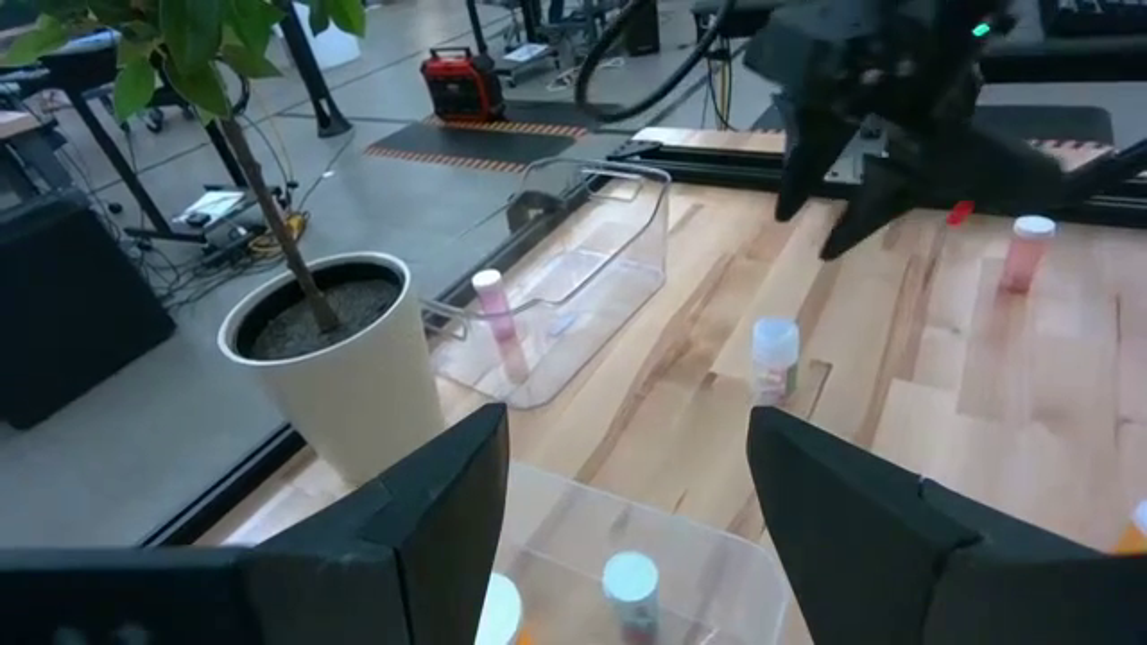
Operator: If this image were projected onto a thin translucent screen, which side of the pink bottle located at (1033, 230) would the cap located at (631, 570) seem to be on, right or left, to someone standing behind the screen?
Robot: Right
Operator: Where would you grab the pink bottle located at (1033, 230), its right or left side, to pull it in toward the middle of the image?
Robot: Left
Operator: Scanning upward from the bottom edge of the image, which of the pink bottle located at (1033, 230) or the cap located at (631, 570) do you hit last?
Robot: The pink bottle
Operator: With two side-by-side cameras at this spot, which would have the smaller pixel offset between views: the cap located at (631, 570) or the pink bottle located at (1033, 230)?
Robot: The pink bottle
Operator: Is it correct to say that the cap located at (631, 570) sits farther from the camera than the pink bottle located at (1033, 230)?
Robot: No
